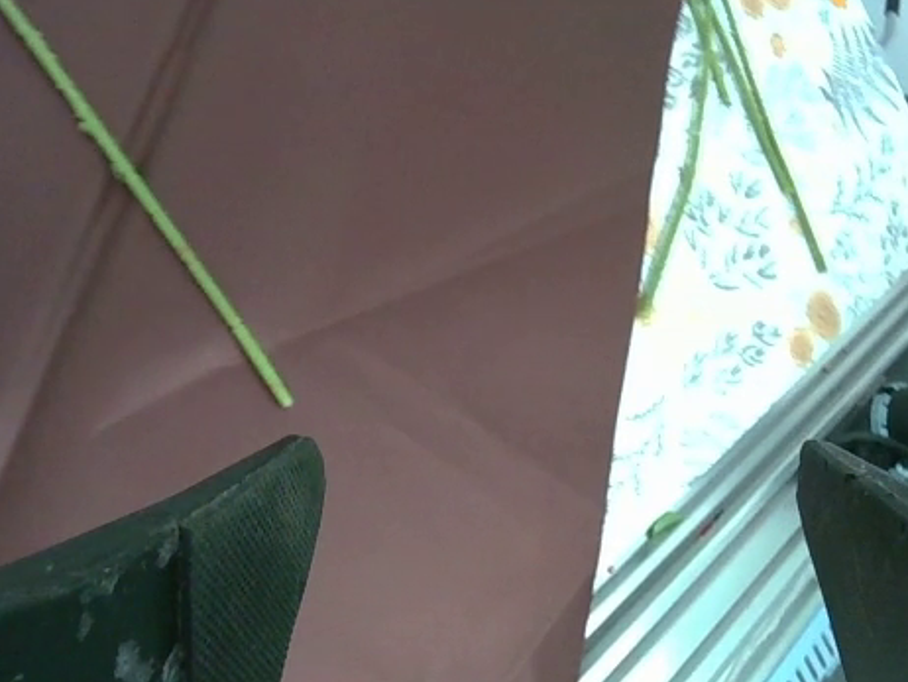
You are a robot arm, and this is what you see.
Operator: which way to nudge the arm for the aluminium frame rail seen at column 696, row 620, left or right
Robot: right
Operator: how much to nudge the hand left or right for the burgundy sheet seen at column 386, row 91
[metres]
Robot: left 0.085
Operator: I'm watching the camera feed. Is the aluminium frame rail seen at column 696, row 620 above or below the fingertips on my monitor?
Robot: below
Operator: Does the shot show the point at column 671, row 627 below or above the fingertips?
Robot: below
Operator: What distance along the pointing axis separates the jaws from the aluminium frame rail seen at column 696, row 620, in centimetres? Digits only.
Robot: 8.5
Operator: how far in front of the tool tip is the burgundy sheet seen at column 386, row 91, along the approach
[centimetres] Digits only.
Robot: 26.0
